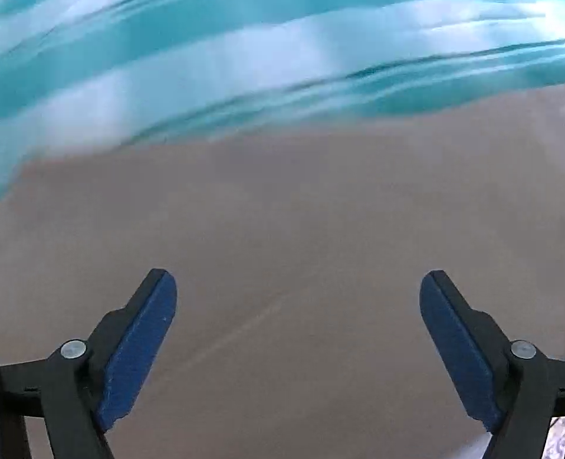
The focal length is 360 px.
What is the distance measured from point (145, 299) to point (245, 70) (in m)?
0.210

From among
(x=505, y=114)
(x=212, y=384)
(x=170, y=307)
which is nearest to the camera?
(x=170, y=307)

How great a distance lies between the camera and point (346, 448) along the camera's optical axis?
14.8 cm

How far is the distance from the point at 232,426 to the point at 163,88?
227 millimetres

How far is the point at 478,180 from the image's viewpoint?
0.202 meters

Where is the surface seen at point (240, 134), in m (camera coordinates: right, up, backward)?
(-0.026, 0.059, -0.223)

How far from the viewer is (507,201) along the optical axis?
196 millimetres

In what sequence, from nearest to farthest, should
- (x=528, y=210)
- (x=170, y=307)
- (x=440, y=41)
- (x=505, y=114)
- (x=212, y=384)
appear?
(x=170, y=307) → (x=212, y=384) → (x=528, y=210) → (x=505, y=114) → (x=440, y=41)

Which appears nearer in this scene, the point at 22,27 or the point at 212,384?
the point at 212,384

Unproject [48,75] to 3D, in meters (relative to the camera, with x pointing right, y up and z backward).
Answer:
(-0.208, 0.126, -0.250)

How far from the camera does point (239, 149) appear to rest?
0.220 metres

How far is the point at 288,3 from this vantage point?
0.276 m

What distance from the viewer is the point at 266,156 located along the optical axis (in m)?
0.218

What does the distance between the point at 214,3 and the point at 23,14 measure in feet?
0.766

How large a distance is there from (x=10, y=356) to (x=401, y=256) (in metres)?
0.238

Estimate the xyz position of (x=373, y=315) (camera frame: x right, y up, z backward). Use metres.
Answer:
(0.045, -0.044, -0.176)

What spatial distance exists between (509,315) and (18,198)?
1.012 ft

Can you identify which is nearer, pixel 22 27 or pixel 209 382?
pixel 209 382

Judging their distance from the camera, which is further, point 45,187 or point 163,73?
point 163,73

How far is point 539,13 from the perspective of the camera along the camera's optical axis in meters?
0.288

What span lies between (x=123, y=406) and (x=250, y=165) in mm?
166

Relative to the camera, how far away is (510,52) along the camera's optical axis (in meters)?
0.261

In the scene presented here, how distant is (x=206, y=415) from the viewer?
0.160 meters
